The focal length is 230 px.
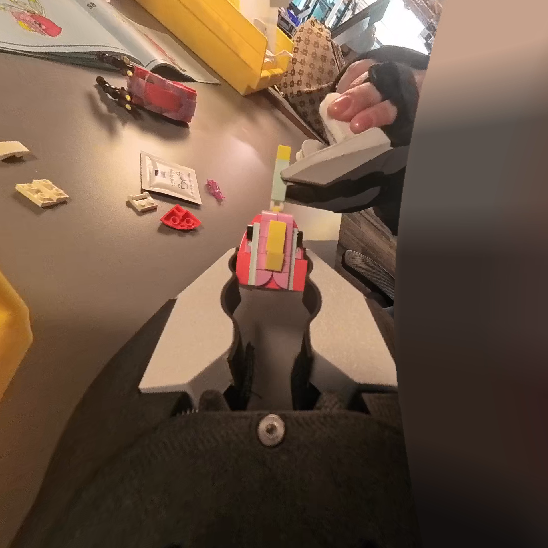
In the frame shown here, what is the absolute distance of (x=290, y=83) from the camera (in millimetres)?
625

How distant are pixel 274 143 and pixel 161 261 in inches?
14.60

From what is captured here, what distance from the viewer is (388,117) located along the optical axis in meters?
0.139

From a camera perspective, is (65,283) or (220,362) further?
(65,283)

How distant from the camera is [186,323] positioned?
82mm

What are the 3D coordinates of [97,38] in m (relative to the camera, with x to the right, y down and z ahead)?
(-0.191, -0.254, 0.249)

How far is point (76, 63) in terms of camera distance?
0.751 feet

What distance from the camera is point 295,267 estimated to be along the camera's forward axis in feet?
0.375

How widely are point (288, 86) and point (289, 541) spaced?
81.5 centimetres

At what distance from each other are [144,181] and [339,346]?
205 mm

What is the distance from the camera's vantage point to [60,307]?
0.385 ft

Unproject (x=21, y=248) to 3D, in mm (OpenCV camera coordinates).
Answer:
(-134, -14, 122)

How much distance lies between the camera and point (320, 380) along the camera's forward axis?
7.2cm

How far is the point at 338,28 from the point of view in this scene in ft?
2.722

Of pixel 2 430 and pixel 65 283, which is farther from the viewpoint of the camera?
pixel 65 283

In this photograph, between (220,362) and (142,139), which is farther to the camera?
(142,139)

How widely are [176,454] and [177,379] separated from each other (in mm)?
20

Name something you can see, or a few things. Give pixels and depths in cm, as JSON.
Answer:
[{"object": "red curved brick", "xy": [180, 219], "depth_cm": 18.8}, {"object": "yellow bin", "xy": [225, 38], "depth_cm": 42.3}, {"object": "open booklet", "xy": [74, 38], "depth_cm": 23.1}, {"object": "brown counter", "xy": [74, 267], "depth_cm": 13.1}, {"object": "small cream brick", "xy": [141, 202], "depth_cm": 17.7}, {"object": "white sachet", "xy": [170, 177], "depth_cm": 21.6}]
